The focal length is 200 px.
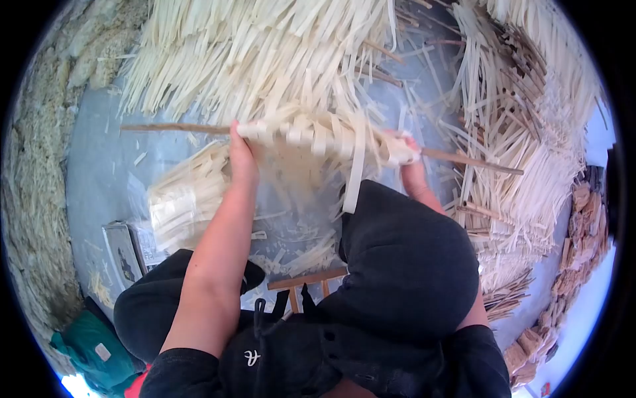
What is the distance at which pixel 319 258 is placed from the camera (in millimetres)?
633

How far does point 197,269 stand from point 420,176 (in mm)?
423

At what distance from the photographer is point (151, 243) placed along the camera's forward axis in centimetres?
56.7

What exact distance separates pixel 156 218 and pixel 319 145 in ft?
1.746

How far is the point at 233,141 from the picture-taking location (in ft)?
1.163

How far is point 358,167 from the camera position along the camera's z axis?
31.4cm

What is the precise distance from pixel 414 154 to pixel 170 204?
1.994 feet

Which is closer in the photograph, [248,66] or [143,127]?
[143,127]

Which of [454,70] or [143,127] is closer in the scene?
[143,127]

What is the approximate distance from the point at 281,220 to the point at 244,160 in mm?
301

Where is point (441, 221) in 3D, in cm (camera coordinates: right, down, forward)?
(14.3, 2.9, 18.9)

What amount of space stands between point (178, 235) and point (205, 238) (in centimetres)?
31.4

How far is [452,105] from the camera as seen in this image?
23.09 inches

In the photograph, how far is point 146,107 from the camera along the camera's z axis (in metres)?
0.539

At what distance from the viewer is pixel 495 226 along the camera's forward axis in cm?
49.1

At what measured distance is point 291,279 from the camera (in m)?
0.629

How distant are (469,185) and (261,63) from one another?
76.3 centimetres

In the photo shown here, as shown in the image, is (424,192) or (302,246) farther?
(302,246)

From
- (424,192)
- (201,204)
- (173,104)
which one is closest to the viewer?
(424,192)

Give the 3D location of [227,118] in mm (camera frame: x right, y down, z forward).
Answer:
(-259, -235, 556)

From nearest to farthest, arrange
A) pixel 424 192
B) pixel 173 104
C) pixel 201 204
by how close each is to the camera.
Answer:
pixel 424 192
pixel 201 204
pixel 173 104

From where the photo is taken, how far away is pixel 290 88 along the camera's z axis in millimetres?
518

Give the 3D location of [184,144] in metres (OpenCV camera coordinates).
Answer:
(-0.431, -0.173, 0.576)
